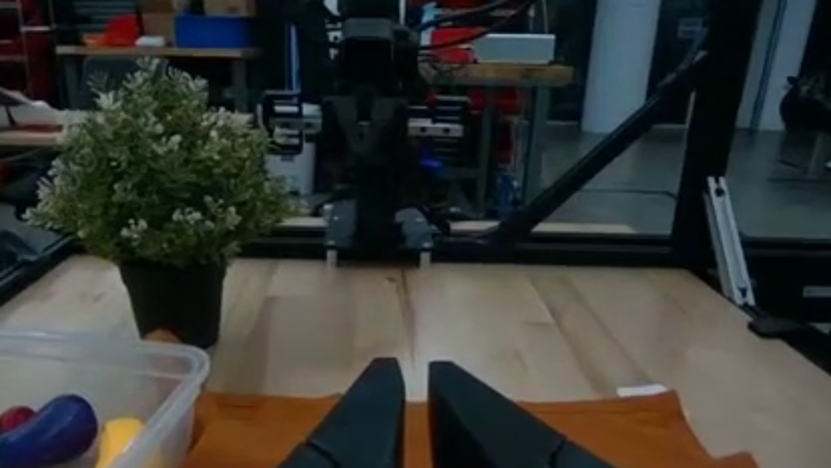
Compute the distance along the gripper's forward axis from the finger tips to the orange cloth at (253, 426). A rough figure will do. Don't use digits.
ten inches

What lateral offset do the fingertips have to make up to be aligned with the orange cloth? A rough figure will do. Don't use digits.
three inches to the left

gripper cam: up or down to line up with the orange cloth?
down

